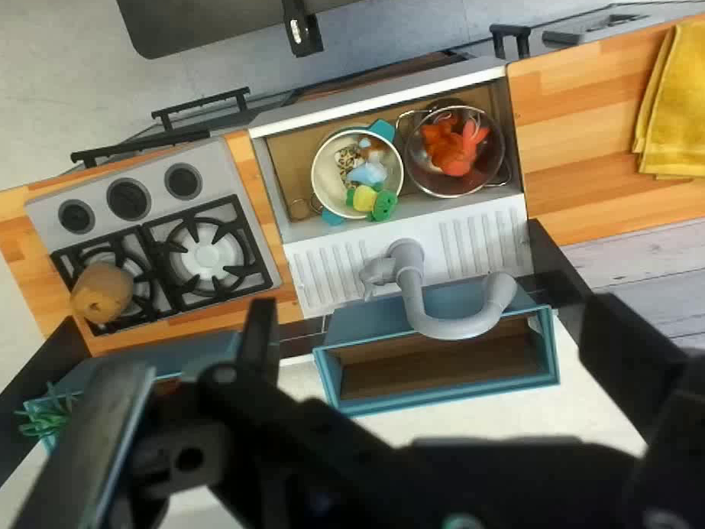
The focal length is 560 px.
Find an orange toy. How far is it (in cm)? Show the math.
Pixel: (451, 147)
Edge pixels: (422, 128), (476, 154)
Span in pixels = sqrt((476 - 422)^2 + (154 - 128)^2) = 60 px
Actual span ≈ 8.1 cm
Distance from the camera = focal length * actual span / span in pixels = 560 * 8.1 / 60 = 75.6 cm
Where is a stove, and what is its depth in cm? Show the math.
Pixel: (159, 220)
Edge pixels: (127, 168), (177, 315)
Span in pixels = sqrt((177 - 127)^2 + (315 - 168)^2) = 155 px
Actual span ≈ 21.9 cm
Distance from the camera = focal length * actual span / span in pixels = 560 * 21.9 / 155 = 79.1 cm
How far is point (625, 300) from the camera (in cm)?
63.3
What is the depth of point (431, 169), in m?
0.771
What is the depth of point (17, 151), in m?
1.352
